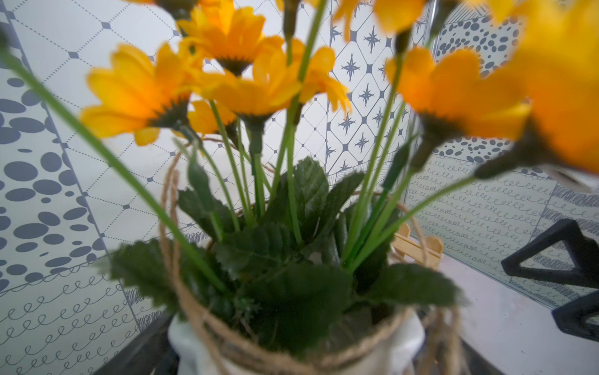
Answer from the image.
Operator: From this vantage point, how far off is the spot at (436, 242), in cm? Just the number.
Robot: 25
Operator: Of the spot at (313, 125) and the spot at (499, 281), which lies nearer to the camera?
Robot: spot at (313, 125)
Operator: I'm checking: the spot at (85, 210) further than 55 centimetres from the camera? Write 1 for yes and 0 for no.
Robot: 0
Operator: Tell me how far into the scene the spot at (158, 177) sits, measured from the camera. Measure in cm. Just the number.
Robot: 30
